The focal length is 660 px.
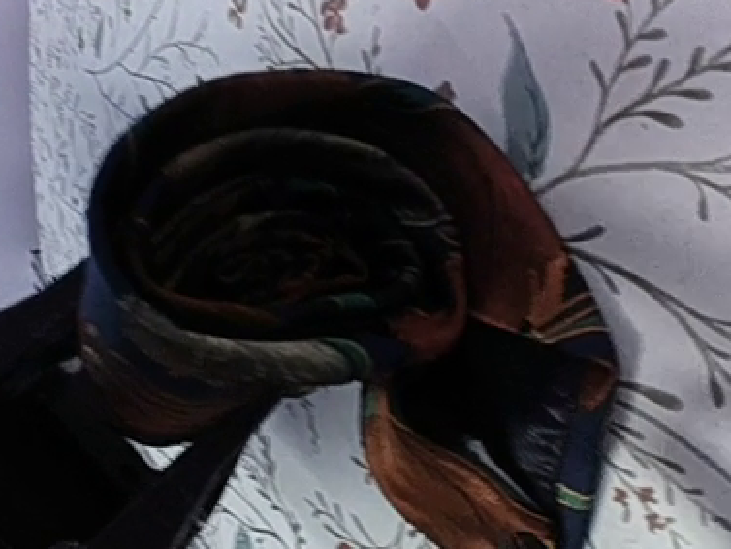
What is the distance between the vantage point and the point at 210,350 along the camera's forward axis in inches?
4.00

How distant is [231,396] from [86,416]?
0.081 meters

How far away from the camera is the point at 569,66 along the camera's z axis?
0.366 feet

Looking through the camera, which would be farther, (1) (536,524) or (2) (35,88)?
(2) (35,88)

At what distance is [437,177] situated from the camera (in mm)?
132

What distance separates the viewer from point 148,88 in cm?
28.8

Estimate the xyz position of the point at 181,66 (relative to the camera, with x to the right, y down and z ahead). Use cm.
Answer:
(-7.4, -8.4, 25.2)

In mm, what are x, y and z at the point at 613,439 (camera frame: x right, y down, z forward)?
(47, 31, 118)

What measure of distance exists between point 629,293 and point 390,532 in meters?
0.110

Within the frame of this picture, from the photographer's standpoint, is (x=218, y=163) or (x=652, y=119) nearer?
(x=652, y=119)

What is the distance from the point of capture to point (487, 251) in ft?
0.420

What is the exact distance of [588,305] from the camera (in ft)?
0.385

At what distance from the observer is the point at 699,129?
94 mm

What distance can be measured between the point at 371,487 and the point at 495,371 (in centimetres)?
7.6

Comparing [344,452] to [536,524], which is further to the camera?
[344,452]

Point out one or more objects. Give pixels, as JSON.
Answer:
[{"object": "rolled-up tie", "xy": [282, 255]}]

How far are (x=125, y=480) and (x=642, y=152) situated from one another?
15.4 cm

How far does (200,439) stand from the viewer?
13.6 centimetres
